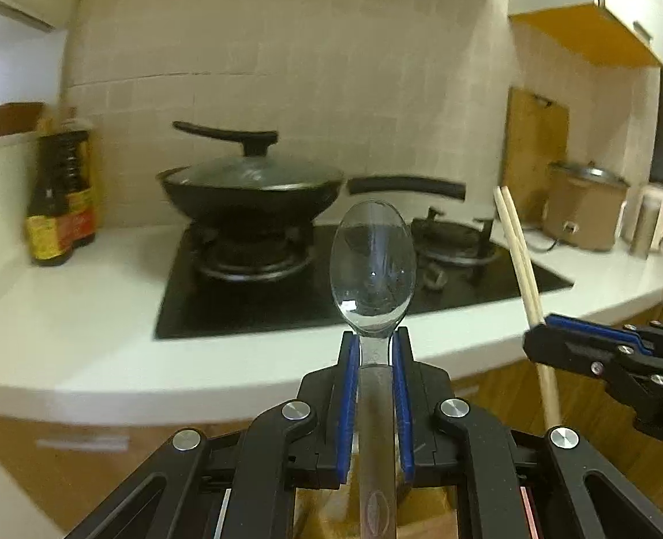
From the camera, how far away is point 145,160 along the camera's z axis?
2.479 feet

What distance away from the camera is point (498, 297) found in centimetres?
54.6

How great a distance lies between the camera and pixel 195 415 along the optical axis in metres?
0.34

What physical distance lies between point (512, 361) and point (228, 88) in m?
0.82

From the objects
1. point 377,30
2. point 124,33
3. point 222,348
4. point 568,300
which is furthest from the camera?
point 377,30

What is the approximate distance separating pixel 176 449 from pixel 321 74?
2.939 ft

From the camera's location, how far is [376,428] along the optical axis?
0.359 feet

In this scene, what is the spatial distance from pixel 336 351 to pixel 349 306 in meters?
0.29

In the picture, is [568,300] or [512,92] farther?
[512,92]

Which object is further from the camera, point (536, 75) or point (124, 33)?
point (536, 75)

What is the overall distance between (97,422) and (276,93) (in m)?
0.77

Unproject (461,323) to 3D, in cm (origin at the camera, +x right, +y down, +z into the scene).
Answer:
(18.1, 7.7, 47.1)

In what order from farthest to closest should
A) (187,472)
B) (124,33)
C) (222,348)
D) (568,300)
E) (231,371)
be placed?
1. (124,33)
2. (568,300)
3. (222,348)
4. (231,371)
5. (187,472)

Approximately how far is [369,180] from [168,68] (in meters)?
0.60

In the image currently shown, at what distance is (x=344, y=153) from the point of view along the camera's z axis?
2.940ft

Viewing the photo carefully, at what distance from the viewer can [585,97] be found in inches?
40.59

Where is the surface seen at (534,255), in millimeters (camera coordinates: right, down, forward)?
(498, -30, 771)

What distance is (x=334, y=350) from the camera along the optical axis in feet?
1.35

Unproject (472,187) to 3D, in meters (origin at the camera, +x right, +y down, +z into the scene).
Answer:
(0.446, -0.261, 1.048)

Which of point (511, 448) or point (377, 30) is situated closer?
point (511, 448)

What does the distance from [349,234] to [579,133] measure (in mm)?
1451

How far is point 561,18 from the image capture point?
27.53 inches

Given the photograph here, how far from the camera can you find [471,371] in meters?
0.44
